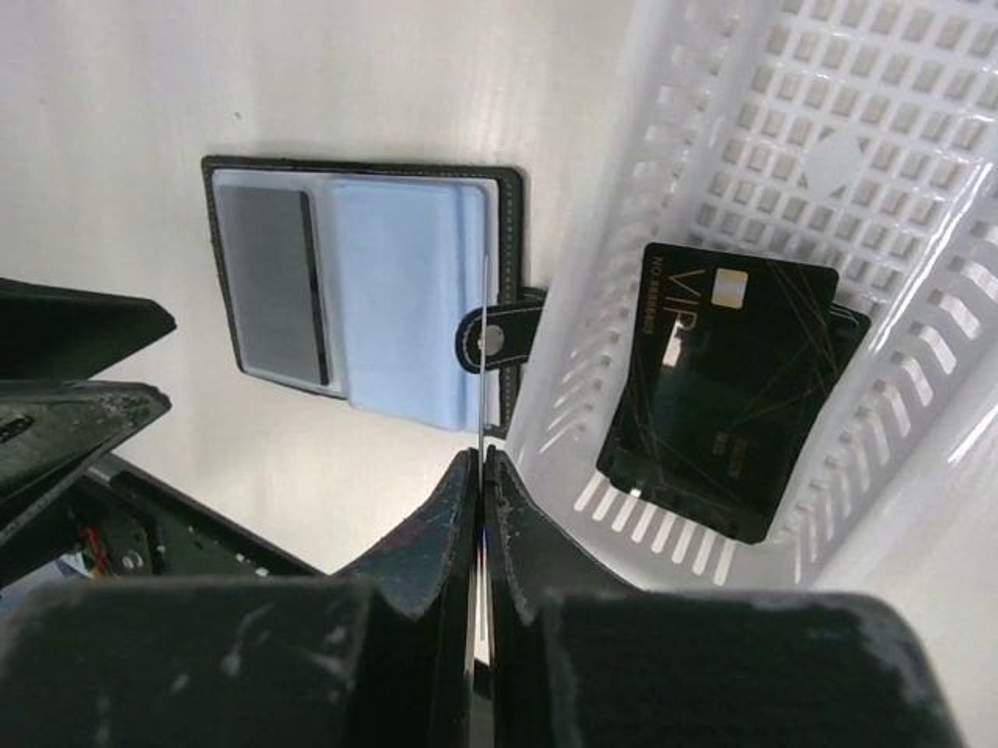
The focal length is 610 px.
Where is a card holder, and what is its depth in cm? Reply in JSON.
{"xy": [351, 264], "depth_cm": 24.5}
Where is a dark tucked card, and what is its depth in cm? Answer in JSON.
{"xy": [743, 338], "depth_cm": 18.1}
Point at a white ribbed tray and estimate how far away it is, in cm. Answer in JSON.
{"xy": [808, 131], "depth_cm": 16.4}
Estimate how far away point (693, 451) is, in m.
0.204
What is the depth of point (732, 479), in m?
0.201
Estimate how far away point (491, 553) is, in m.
0.086
